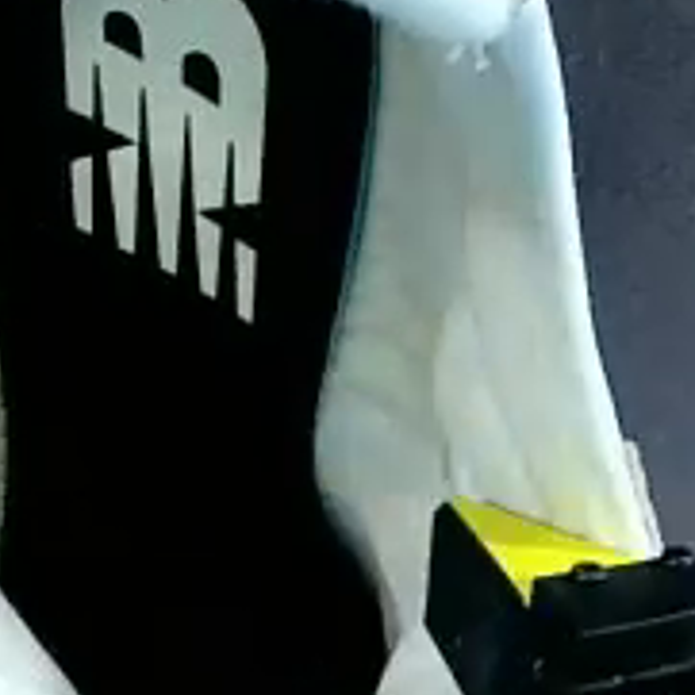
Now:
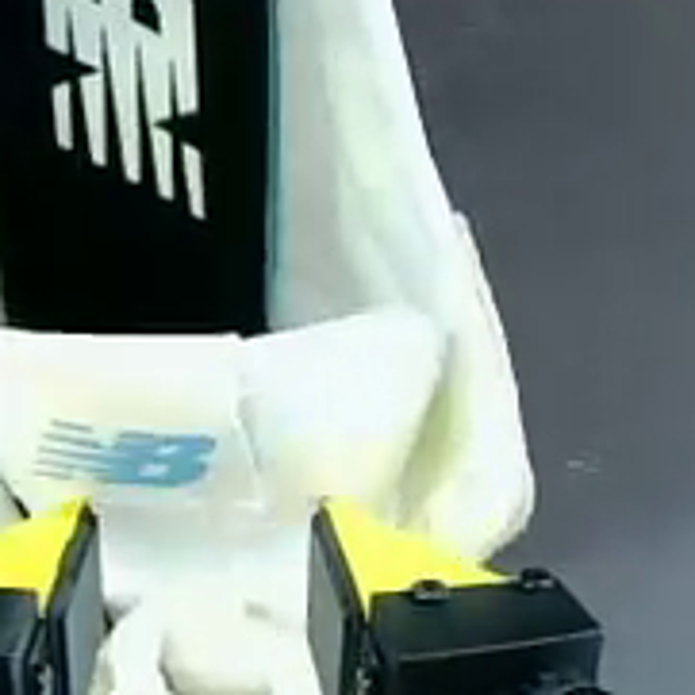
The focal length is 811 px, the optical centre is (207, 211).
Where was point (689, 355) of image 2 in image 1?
out of view
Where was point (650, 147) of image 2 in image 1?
out of view
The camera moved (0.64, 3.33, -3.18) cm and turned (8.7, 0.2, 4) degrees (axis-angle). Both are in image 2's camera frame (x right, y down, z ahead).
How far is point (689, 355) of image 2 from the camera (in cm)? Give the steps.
Same point in image 1: out of view, so can't triangulate
Estimated depth ≈ 22.2 cm
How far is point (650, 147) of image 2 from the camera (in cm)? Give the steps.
Same point in image 1: out of view, so can't triangulate
Estimated depth ≈ 20.6 cm
